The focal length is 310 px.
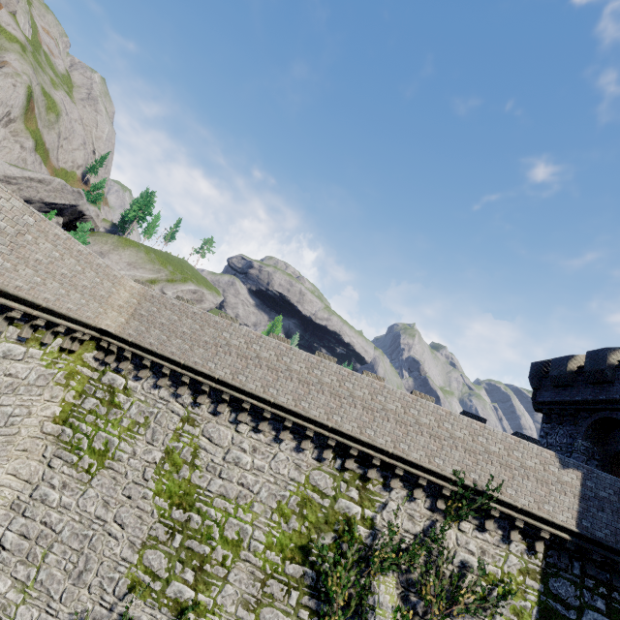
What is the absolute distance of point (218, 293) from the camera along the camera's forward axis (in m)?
66.1

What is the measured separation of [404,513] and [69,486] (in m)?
13.9

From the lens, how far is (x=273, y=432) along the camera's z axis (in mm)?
13578

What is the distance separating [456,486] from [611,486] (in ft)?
20.7

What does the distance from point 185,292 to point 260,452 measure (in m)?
46.6

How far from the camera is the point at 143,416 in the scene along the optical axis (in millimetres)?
13719

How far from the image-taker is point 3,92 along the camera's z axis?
53000 millimetres

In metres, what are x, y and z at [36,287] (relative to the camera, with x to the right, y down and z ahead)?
(-9.31, -0.77, 10.55)

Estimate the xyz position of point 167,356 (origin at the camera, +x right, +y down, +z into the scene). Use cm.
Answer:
(-645, 212, 1398)

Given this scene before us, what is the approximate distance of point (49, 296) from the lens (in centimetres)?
1116

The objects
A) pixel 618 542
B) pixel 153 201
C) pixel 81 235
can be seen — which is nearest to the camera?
pixel 618 542

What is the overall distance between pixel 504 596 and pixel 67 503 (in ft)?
57.9

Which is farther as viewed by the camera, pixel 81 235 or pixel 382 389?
pixel 81 235

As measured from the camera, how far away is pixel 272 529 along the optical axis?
12.5 metres

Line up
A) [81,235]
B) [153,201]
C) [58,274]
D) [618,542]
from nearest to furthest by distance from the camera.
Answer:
[58,274] → [618,542] → [81,235] → [153,201]

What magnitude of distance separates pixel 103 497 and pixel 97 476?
0.88 metres

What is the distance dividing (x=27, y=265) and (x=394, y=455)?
15.0 metres

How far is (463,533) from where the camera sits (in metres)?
12.5

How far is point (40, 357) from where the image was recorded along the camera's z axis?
12.3 meters

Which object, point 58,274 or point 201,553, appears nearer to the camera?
point 58,274

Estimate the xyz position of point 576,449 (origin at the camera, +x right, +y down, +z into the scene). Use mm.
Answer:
(14421, 7511, 16750)

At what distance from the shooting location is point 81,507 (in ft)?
41.4

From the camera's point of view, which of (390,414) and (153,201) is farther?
(153,201)
